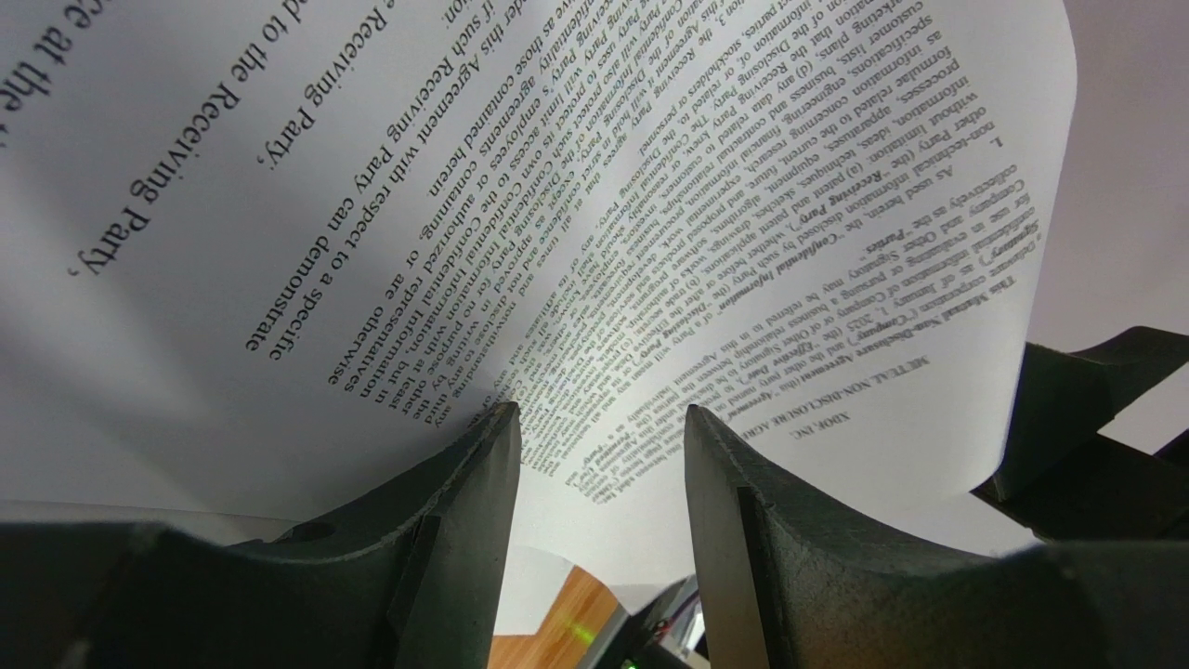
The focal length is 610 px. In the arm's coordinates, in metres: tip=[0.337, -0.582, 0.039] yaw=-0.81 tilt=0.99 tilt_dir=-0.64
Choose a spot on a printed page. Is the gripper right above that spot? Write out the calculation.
Printed page: pixel (769, 150)
Spot straight below the gripper: (530, 381)
Offset right in the image ≈ 0.060 m
Offset up in the image ≈ 0.050 m
Image right, in the arm's axes = (cos(yaw), sin(yaw)) = (cos(-0.81), sin(-0.81)) = (0.689, -0.724)
Image up, in the arm's axes = (-sin(yaw), cos(yaw)) = (0.724, 0.689)
Move = offset right · image right + offset up · image up = 0.060 · (0.689, -0.724) + 0.050 · (0.724, 0.689) = (0.078, -0.009) m
Goal = tip + move = (0.337, -0.582) + (0.078, -0.009) = (0.415, -0.591) m
Length of the move = √(0.078² + (-0.009)²) = 0.079 m
Lined up (within 0.02 m)? 0.079 ≥ 0.02, so no
